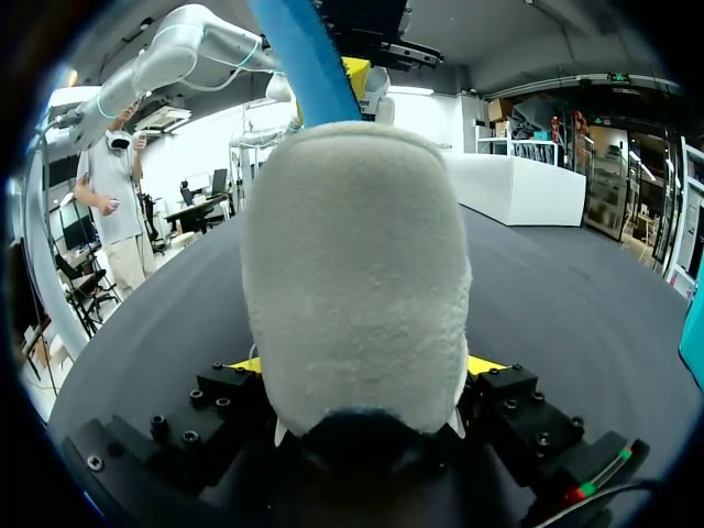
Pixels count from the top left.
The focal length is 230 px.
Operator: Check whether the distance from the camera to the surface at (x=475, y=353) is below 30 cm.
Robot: Yep.
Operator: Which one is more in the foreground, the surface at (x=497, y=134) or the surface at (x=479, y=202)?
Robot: The surface at (x=479, y=202) is nearer.
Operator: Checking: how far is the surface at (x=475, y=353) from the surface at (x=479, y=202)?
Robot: Approximately 45.2 cm.
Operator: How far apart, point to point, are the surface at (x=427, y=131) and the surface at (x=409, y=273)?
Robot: roughly 499.3 cm
